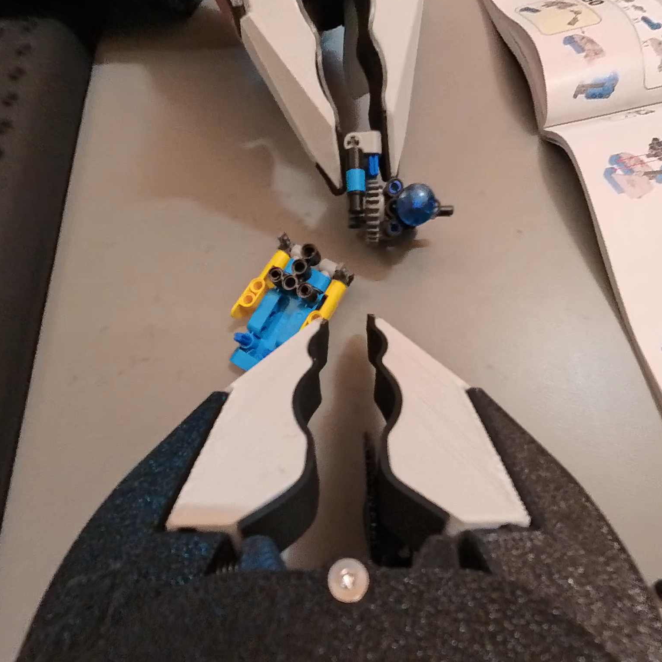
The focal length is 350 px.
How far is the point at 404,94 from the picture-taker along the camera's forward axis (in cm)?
14.8

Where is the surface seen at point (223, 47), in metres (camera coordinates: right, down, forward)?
(-0.071, -0.187, 0.256)

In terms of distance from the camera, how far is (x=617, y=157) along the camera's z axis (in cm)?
16.2

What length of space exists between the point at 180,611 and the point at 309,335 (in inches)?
3.21

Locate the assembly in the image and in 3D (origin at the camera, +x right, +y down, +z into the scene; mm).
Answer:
(387, 205), at (24, -52, 151)

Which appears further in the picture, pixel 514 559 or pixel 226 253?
pixel 226 253

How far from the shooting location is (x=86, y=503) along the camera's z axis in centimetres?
15.7

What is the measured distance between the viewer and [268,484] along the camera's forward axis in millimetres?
68

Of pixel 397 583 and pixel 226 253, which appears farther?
pixel 226 253

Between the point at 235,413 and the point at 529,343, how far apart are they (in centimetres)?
13.1

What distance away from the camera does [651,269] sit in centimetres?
14.8

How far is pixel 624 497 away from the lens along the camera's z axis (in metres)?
0.123

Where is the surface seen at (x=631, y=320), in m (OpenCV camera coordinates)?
(0.131, -0.004, 0.144)

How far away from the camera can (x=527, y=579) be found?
0.050 meters

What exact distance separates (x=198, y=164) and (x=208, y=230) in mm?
48

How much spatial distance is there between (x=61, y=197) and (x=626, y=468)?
0.321 m

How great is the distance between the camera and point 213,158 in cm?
22.1

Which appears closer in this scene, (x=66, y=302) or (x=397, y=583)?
(x=397, y=583)
